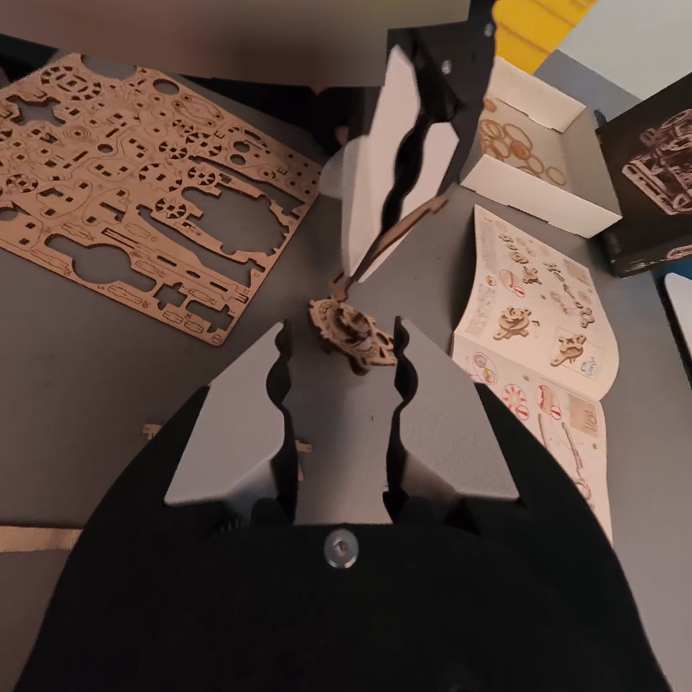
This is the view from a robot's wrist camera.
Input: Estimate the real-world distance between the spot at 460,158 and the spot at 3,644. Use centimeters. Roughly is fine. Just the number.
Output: 30
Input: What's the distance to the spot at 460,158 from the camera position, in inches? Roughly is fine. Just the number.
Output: 7
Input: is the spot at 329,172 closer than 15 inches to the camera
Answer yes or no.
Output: yes
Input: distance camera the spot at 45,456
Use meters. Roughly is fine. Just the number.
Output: 0.12
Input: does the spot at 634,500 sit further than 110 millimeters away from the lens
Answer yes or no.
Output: yes
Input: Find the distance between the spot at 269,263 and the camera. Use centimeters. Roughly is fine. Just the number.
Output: 18
